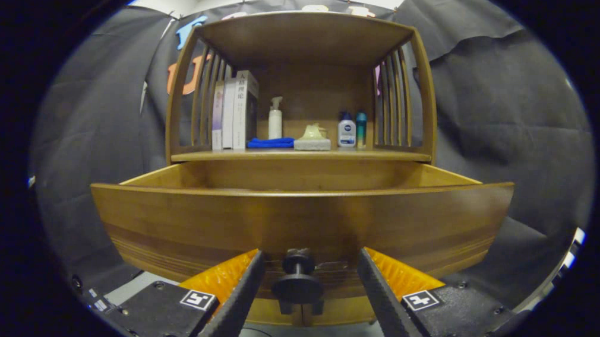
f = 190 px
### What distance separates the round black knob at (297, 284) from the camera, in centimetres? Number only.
10.4

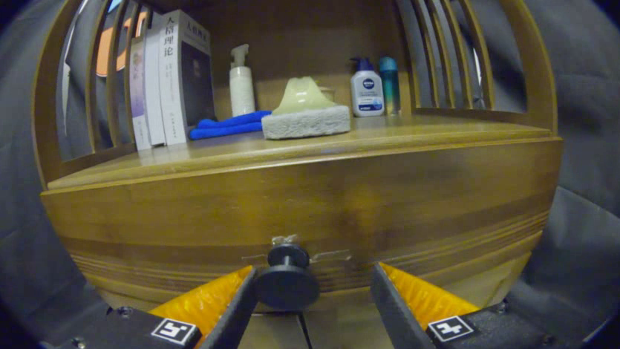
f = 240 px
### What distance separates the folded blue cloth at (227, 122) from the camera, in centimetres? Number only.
32.9

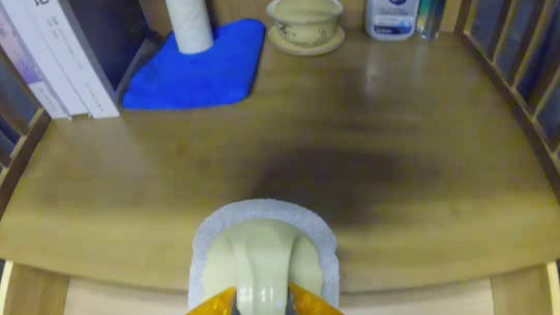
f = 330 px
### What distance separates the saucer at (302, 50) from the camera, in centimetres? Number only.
34.5

